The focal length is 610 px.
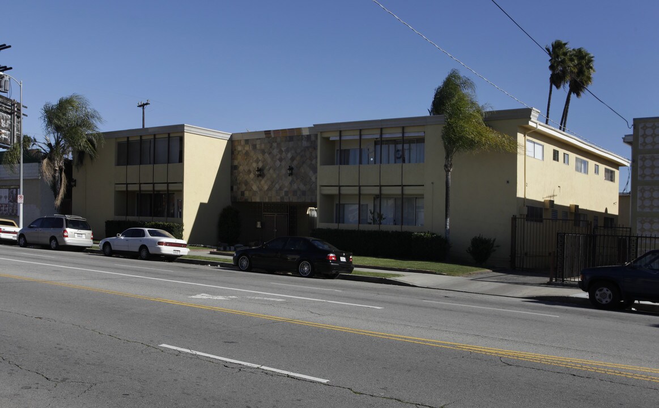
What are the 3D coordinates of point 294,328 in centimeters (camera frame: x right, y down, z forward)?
(-58, 208, 1020)

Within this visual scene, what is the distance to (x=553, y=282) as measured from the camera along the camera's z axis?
20594mm

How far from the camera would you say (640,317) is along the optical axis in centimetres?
1402

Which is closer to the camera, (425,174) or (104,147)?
(425,174)

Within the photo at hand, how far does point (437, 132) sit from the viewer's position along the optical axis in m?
28.0

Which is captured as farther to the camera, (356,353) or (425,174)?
(425,174)

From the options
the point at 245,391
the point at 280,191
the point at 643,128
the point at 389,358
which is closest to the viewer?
the point at 245,391

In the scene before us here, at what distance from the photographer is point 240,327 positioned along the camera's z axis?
10172 mm

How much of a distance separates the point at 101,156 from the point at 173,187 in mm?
6696

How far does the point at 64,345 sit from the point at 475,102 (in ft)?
69.8

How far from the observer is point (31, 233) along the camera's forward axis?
1232 inches

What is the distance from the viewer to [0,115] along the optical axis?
37469 mm

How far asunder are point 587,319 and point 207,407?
9.54 metres

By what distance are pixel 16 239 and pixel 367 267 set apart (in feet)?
69.2

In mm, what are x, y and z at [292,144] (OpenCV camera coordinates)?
(-1980, -3184, 32938)

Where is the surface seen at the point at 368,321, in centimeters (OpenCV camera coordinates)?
(71, 215, 1125)

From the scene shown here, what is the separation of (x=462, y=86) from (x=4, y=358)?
72.8ft

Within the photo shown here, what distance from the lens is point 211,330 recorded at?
988 centimetres

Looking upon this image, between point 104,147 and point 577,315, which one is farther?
point 104,147

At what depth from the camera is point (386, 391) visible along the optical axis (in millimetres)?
6695

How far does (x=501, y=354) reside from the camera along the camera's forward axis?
867 centimetres

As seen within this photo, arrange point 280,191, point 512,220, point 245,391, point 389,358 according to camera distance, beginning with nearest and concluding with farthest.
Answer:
point 245,391, point 389,358, point 512,220, point 280,191

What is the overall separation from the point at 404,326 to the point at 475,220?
17.3 metres
